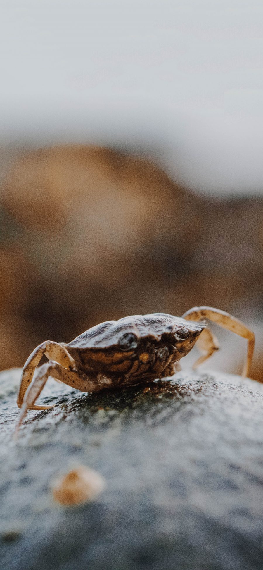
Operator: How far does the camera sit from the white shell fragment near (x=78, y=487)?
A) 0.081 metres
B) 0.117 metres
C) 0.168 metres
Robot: A)
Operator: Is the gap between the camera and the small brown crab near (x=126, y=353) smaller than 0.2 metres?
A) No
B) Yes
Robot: B)
